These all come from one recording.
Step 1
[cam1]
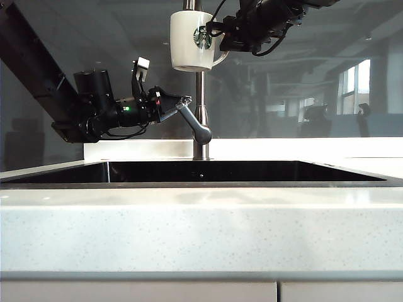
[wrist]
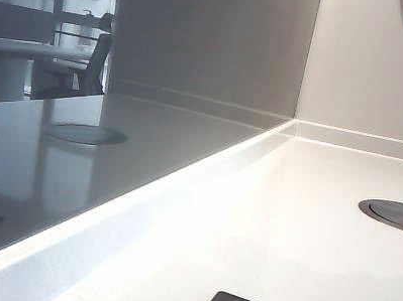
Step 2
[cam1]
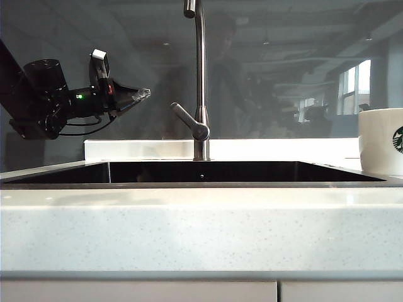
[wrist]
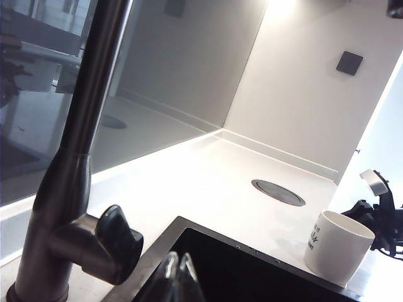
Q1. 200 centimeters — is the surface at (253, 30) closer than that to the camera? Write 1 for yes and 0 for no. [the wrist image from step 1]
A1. 1

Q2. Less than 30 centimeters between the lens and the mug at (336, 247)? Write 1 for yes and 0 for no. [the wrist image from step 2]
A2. 0

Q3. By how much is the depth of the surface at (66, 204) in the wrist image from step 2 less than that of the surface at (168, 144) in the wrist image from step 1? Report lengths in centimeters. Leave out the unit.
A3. 36

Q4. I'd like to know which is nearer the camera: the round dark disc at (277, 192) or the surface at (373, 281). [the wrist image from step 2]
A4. surface at (373, 281)

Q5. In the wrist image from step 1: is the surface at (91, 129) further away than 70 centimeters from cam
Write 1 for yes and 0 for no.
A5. 0

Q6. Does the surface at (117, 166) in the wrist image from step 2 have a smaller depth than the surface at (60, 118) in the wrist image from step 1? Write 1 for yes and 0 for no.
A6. 0

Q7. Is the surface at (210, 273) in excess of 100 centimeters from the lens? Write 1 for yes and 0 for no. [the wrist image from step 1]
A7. 0

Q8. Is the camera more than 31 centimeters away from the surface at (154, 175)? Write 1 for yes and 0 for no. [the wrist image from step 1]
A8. 1

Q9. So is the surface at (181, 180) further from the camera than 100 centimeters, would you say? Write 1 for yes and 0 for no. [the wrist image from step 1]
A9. 0

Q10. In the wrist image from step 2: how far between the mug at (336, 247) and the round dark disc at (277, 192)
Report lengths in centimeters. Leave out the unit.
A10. 44

